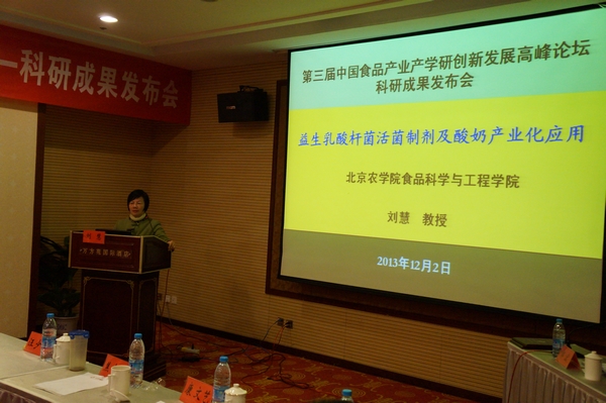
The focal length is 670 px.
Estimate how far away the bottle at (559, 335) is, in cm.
379.8
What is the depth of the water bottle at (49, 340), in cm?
322.1
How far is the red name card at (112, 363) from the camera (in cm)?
295.7
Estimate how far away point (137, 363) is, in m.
2.837
